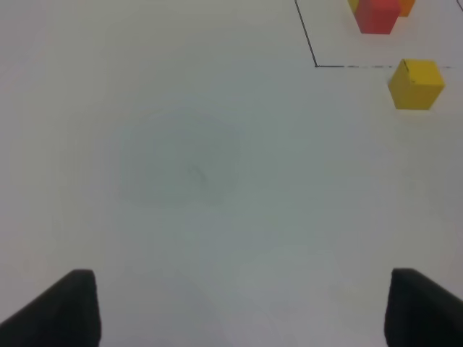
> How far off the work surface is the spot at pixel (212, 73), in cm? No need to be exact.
0 centimetres
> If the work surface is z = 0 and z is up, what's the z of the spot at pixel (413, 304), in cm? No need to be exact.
25 centimetres
